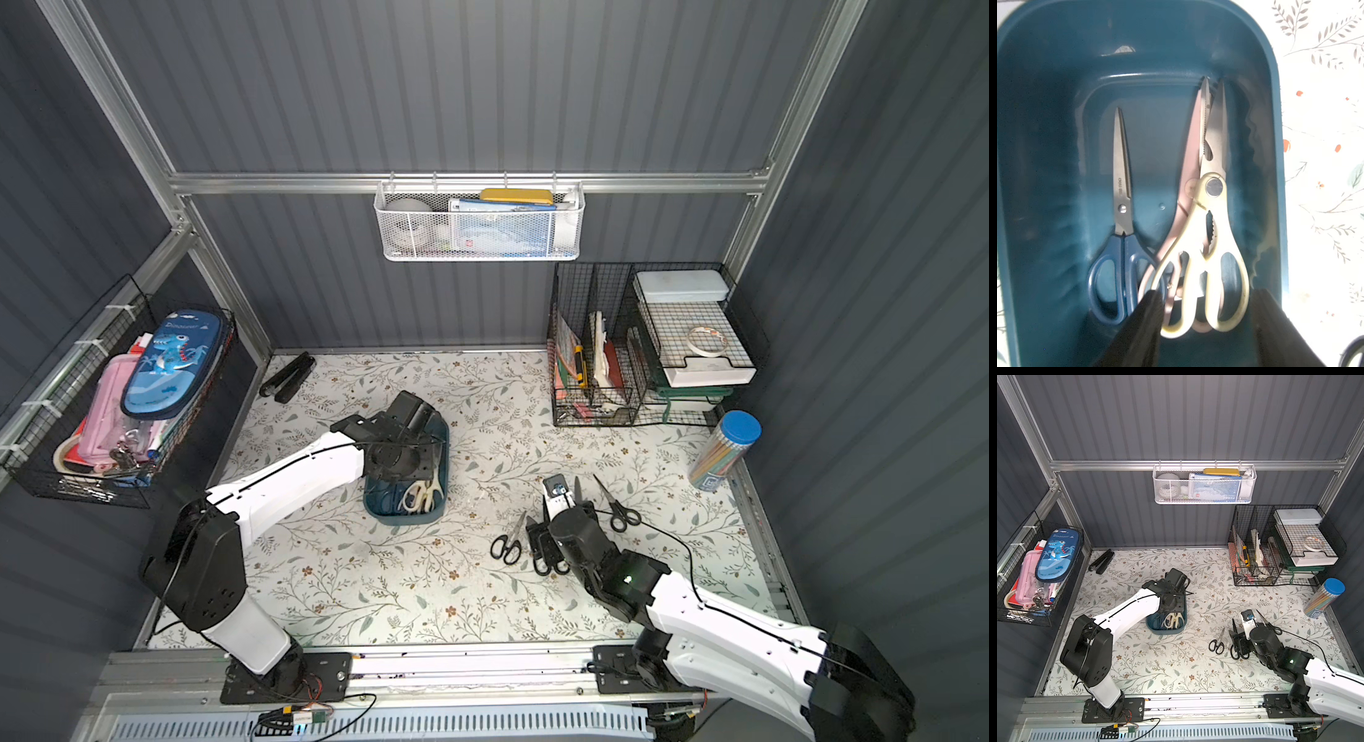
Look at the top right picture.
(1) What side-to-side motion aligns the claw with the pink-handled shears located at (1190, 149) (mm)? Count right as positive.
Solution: -12
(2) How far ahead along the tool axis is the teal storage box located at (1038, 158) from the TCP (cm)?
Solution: 6.6
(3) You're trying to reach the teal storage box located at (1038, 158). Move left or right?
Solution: left
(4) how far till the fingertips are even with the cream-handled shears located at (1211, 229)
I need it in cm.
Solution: 7.7
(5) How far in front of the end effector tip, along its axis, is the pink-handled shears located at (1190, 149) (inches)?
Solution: 4.3
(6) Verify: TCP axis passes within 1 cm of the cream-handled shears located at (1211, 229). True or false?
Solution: False.
